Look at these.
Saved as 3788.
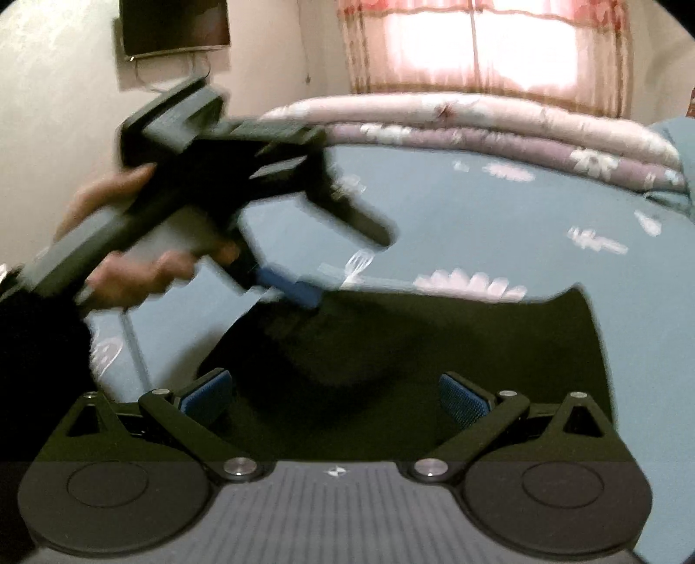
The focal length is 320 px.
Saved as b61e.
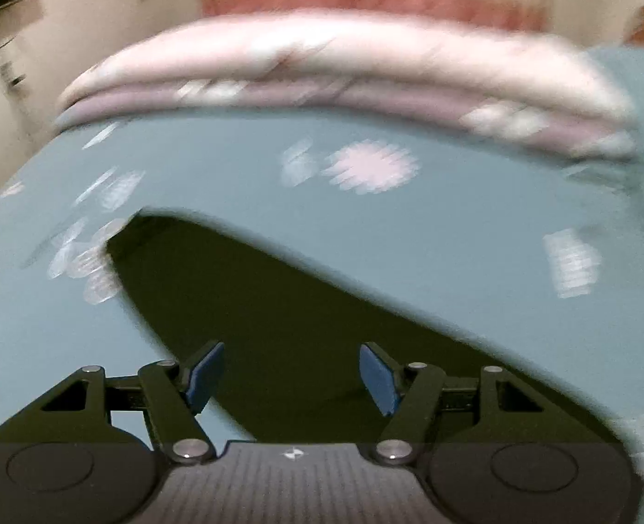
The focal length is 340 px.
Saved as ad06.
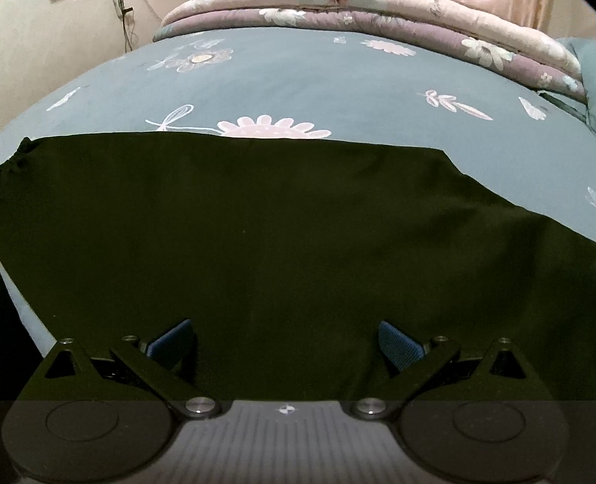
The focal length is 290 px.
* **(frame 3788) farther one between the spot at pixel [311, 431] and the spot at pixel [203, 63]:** the spot at pixel [203, 63]
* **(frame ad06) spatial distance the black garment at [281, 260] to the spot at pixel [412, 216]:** 9.8 centimeters
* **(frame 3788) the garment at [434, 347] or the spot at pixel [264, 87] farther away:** the spot at pixel [264, 87]
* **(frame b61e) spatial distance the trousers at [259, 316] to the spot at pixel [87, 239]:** 32.3 centimeters
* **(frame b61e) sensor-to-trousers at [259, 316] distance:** 33.9 centimeters
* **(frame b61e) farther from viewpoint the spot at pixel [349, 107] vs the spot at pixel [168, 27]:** the spot at pixel [168, 27]
